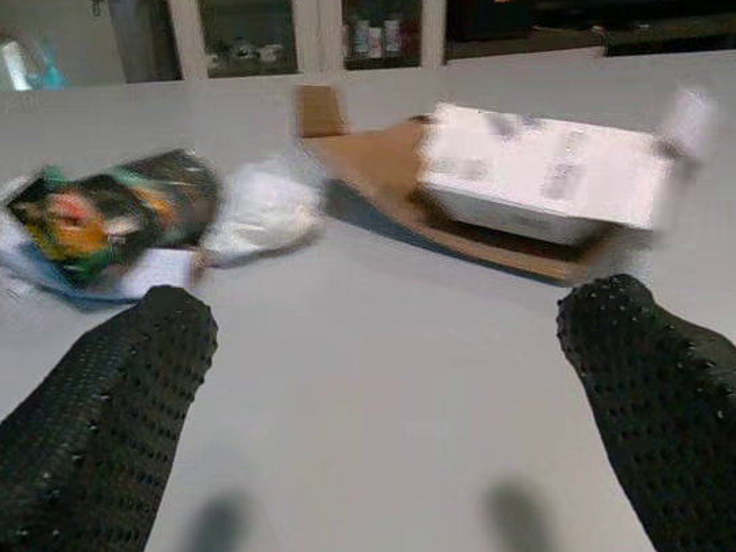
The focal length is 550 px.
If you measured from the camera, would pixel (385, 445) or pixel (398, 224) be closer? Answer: Pixel (385, 445).
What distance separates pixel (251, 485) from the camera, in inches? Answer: ~6.0 in.
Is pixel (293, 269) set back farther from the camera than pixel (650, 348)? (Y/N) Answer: Y.
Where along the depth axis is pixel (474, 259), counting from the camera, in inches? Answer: ~10.2 in.
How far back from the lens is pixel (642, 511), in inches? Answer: ~3.2 in.
